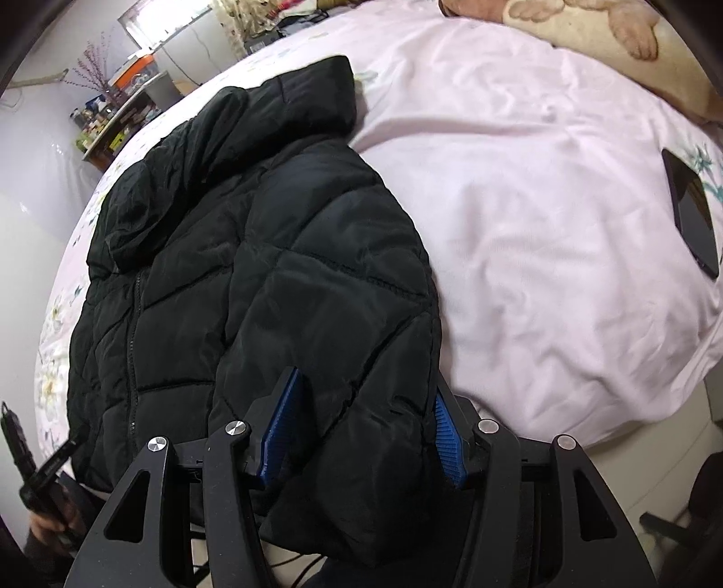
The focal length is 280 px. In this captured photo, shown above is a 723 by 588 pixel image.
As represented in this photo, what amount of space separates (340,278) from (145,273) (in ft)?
0.76

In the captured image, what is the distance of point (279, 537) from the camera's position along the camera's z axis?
83 millimetres

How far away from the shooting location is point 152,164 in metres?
0.23

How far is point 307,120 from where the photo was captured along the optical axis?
0.703 ft

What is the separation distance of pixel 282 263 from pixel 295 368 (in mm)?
59

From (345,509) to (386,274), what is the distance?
100 mm

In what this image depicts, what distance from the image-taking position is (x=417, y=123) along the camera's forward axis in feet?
0.72

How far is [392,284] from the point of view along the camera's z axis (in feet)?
0.39

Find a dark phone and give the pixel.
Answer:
(691, 217)

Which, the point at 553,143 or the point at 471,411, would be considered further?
the point at 553,143

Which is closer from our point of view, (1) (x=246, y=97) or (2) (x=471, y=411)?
(2) (x=471, y=411)

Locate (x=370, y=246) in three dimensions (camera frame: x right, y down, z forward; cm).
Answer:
(0.5, -2.7, 12.8)

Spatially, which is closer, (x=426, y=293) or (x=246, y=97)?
(x=426, y=293)

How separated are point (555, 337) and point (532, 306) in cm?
2.2

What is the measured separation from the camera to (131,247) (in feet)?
0.72

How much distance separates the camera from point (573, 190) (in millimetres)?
142

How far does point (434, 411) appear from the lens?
0.320ft

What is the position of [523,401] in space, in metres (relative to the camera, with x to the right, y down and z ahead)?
(0.083, 0.049, 0.118)
